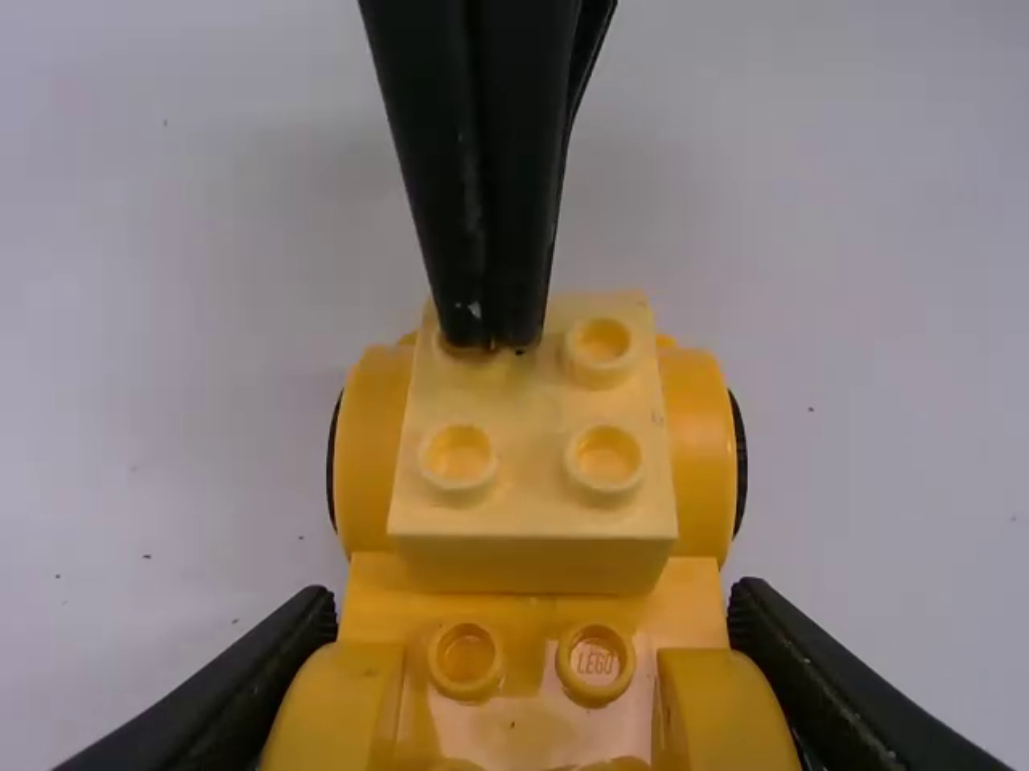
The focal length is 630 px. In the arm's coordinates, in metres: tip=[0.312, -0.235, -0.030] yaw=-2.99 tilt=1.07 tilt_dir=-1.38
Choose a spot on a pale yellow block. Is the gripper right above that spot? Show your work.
Pale yellow block: at (531, 518)
Spot straight below the gripper: (531, 619)
Error right in the image ~ 0.002 m
Error up in the image ~ 0.001 m
Image right, in the arm's axes = (cos(yaw), sin(yaw)) = (cos(-2.99), sin(-2.99)) = (-0.989, -0.151)
Image up, in the arm's axes = (-sin(yaw), cos(yaw)) = (0.151, -0.989)
Move = error right * image right + error up * image up = 0.002 * (-0.989, -0.151) + 0.001 * (0.151, -0.989) = (-0.002, -0.001) m
Goal = tip + move = (0.312, -0.235) + (-0.002, -0.001) = (0.310, -0.236) m
Length of the move = sqrt((-0.002)**2 + (-0.001)**2) = 0.002 m
Lined up (within 0.02 m)? 0.002 < 0.02, so yes
